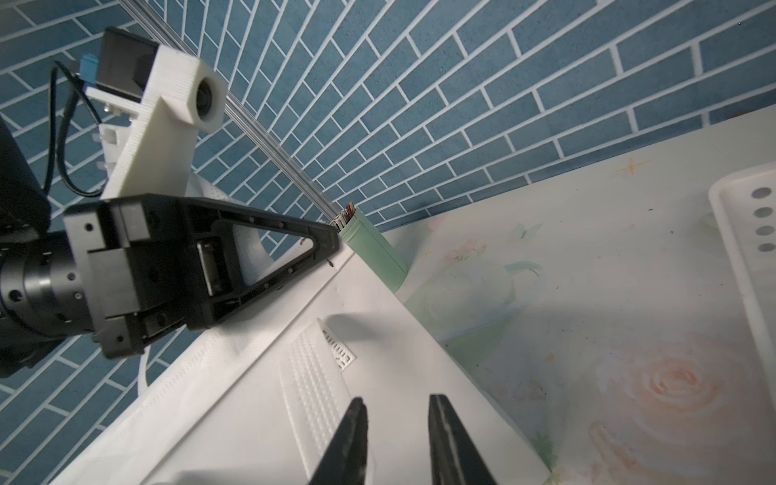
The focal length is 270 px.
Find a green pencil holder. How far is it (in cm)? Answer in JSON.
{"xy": [362, 236], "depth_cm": 49.8}
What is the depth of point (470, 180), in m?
0.575
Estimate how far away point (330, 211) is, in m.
0.888
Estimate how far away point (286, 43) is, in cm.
53.7
